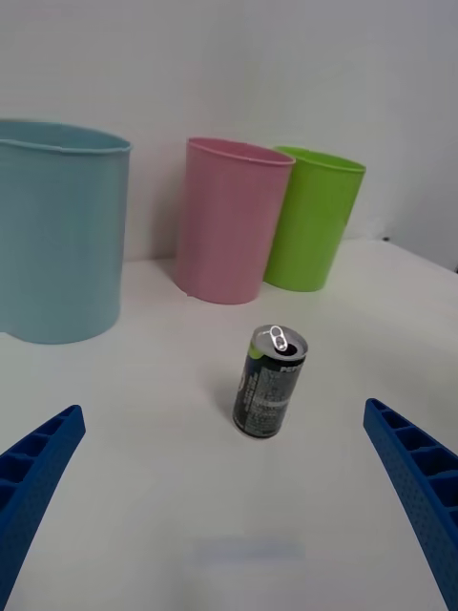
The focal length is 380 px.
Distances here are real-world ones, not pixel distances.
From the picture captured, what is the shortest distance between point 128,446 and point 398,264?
776 millimetres

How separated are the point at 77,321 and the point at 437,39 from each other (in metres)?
0.89

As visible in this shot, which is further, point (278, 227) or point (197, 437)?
point (278, 227)

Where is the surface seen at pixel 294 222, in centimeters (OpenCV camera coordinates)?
(11.0, -13.9, 61.7)

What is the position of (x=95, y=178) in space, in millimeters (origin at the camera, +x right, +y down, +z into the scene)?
(-129, -126, 365)

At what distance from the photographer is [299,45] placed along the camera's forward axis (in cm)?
61.6

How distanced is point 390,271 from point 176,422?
66.0cm

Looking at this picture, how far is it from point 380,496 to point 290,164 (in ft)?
1.36

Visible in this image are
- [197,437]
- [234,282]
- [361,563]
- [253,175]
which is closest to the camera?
[361,563]

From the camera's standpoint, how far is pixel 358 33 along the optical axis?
25.99 inches

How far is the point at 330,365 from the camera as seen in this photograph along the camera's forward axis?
1.637ft

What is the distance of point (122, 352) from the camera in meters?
0.45

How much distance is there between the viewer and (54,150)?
33.2cm

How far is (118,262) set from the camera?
0.46m

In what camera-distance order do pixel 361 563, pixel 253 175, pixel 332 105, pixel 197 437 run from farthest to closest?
1. pixel 332 105
2. pixel 253 175
3. pixel 197 437
4. pixel 361 563

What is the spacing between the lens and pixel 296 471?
34.7 cm

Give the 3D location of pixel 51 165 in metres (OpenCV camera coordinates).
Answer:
(-0.161, -0.129, 0.339)

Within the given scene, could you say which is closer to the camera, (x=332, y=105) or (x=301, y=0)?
(x=301, y=0)

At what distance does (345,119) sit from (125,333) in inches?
24.02

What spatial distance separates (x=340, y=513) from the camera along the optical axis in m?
0.32

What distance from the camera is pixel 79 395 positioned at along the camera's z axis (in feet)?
1.25

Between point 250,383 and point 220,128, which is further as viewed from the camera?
point 220,128

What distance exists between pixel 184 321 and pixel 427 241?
924 mm
